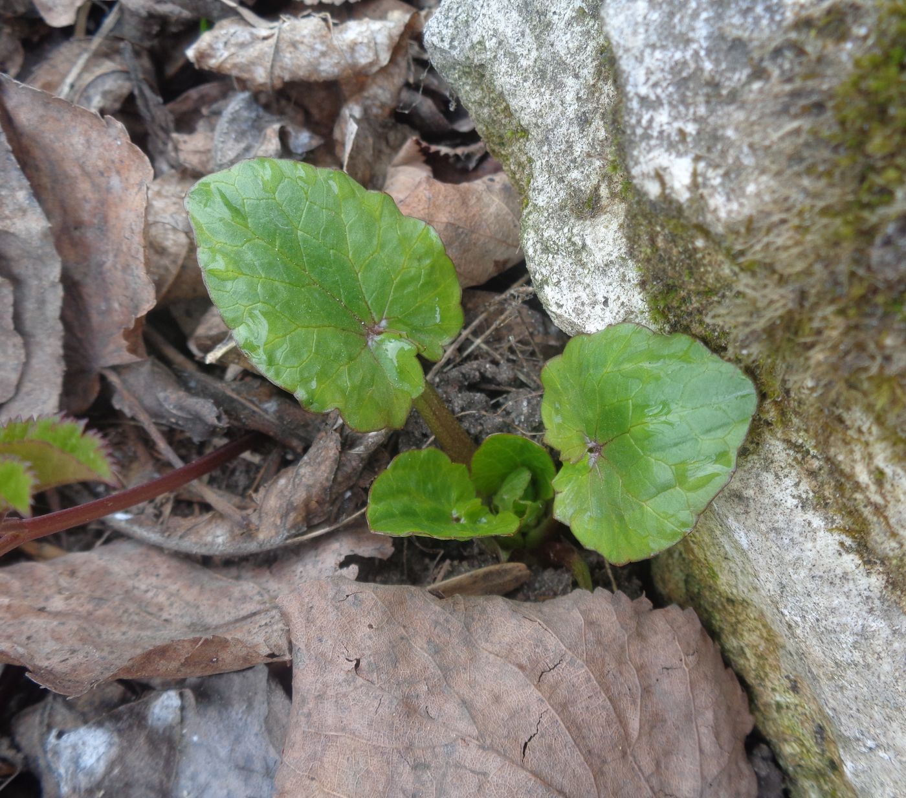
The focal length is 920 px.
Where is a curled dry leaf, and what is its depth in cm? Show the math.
Position in the image: (263, 521)
Edge pixels: (131, 537), (362, 464)
Size in pixels = sqrt((362 - 131)**2 + (537 - 464)**2) = 242 px
Actual size ~ 3.4 cm
Distance from the camera = focal length * actual size / size in pixels = 920 * 3.4 / 242 = 12.9 cm
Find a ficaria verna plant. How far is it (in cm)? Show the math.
Position in the image: (400, 312)
Edge pixels: (191, 221), (703, 507)
Size in pixels = sqrt((703 - 191)**2 + (507 - 221)**2) = 586 px
Actual size ~ 7.1 cm
Distance from the camera = focal length * actual size / size in pixels = 920 * 7.1 / 586 = 11.1 cm
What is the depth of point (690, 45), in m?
0.091
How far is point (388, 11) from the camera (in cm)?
16.3
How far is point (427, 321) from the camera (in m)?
0.118
